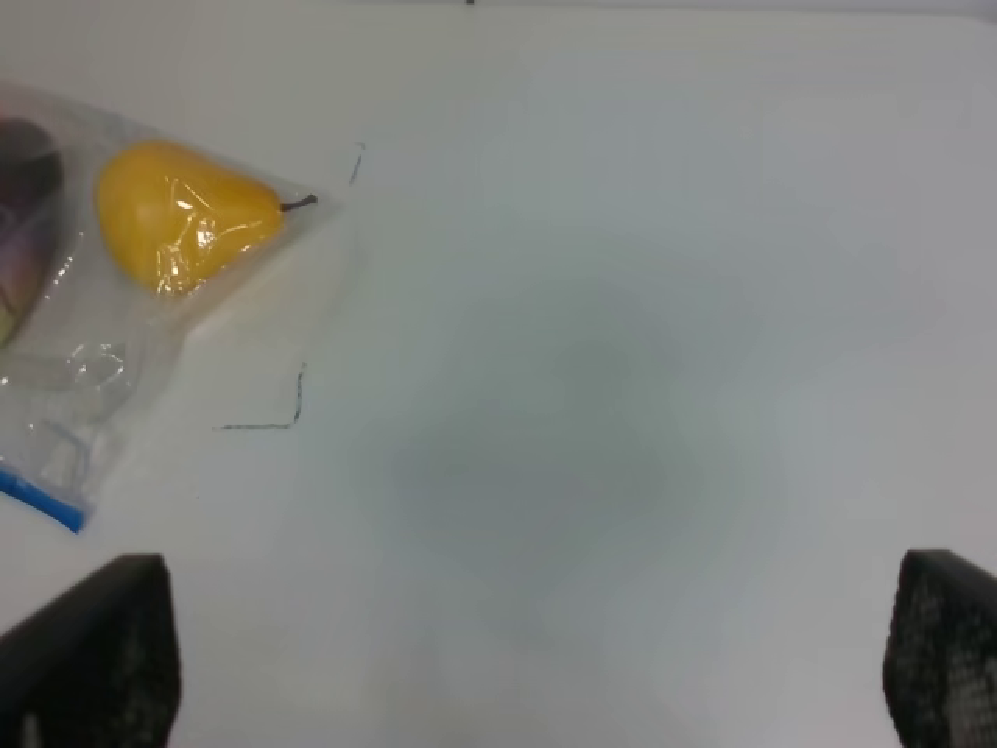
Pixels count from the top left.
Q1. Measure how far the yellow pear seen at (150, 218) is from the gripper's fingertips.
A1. 43.3 centimetres

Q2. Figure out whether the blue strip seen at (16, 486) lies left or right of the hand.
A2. Left

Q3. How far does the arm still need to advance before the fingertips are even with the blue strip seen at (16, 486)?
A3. 29.5 centimetres

